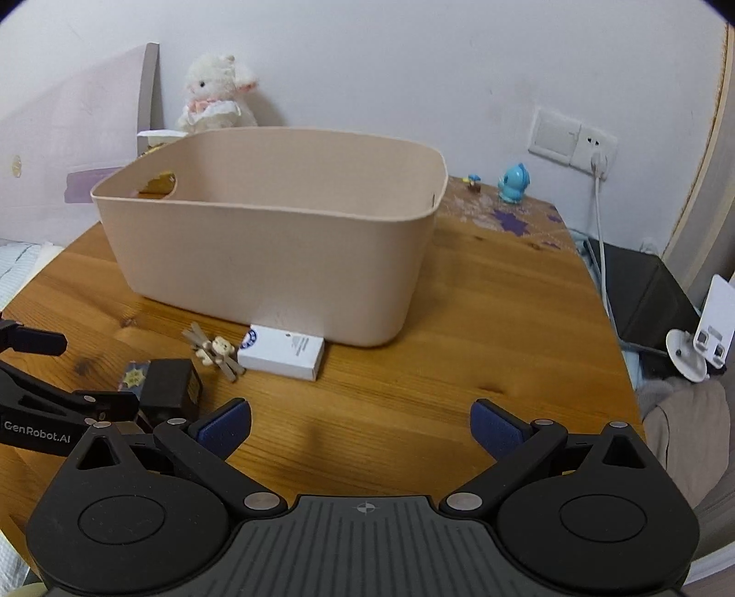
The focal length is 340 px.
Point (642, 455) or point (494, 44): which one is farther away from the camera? point (494, 44)
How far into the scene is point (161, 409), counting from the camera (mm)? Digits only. 181
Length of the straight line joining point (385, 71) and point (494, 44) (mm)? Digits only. 204
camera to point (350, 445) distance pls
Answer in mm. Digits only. 211
